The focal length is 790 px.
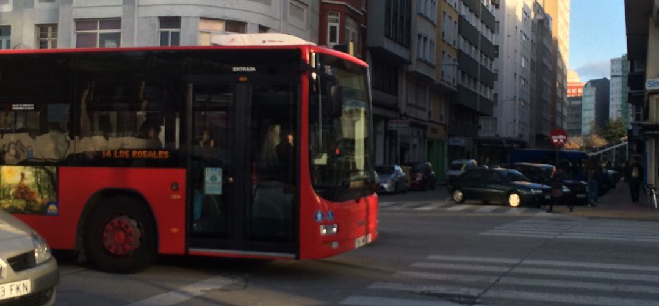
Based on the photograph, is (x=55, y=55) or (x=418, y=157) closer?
(x=55, y=55)

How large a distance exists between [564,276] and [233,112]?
16.1 ft

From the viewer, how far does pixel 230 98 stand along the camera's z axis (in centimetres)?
994

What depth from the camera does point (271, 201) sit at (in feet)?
31.9

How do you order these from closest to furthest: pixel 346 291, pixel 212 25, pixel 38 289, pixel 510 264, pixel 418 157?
pixel 38 289
pixel 346 291
pixel 510 264
pixel 212 25
pixel 418 157

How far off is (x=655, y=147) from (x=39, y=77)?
91.9 ft

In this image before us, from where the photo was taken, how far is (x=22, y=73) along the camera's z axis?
10758 mm

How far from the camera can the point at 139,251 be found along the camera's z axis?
33.6ft

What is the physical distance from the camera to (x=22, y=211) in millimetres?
10711

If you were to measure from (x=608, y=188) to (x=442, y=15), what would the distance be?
20500 millimetres

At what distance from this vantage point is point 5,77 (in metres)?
10.8

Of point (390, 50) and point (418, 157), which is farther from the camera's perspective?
point (418, 157)

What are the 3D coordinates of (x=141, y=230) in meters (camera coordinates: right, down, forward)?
(-2.43, 1.00, 10.25)

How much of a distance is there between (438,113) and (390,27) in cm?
1823

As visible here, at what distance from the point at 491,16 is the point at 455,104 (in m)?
14.9

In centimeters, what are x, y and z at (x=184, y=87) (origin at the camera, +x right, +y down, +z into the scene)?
(-185, -83, 1013)

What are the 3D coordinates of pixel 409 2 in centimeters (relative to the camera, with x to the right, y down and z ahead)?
(515, -967, 5094)

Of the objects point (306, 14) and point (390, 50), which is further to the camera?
point (390, 50)

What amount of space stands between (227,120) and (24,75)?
10.00 feet

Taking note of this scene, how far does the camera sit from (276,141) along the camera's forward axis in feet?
32.0

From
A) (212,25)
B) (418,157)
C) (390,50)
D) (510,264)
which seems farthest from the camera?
(418,157)

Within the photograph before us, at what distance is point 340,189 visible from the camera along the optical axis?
988 centimetres

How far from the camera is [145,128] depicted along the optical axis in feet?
33.4
